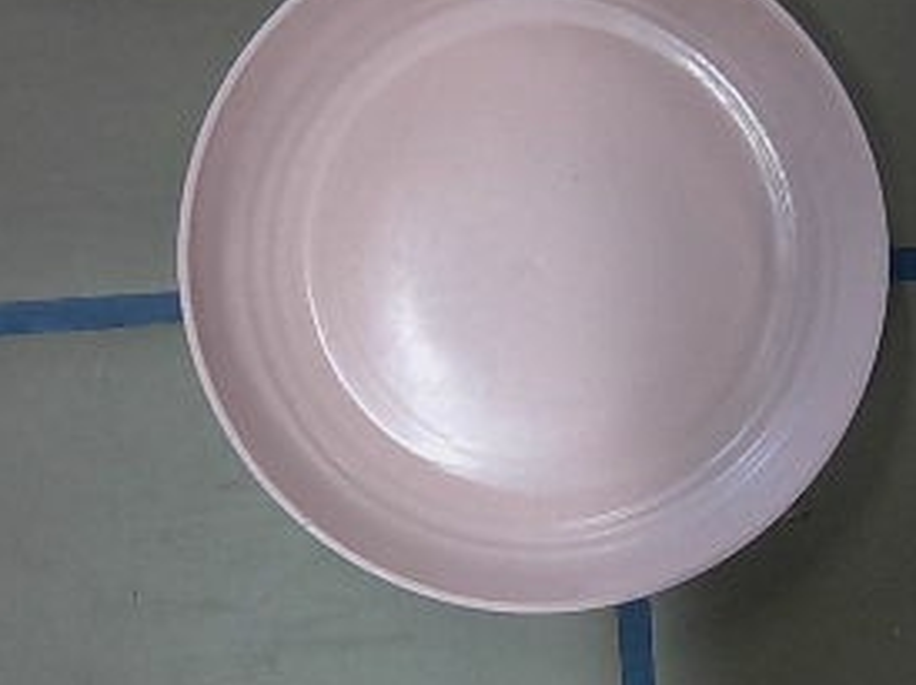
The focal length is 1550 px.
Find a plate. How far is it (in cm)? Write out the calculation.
Position in the image: (536, 252)
Endpoints: (178, 258), (887, 258)
Apparent size = 887 - 178 = 709 px
Physical size ≈ 20.3 cm
Depth = focal length * physical size / apparent size = 1550 * 20.3 / 709 = 44.4 cm
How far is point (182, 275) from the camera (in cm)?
44.3
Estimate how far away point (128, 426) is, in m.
0.476
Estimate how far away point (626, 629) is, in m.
0.479
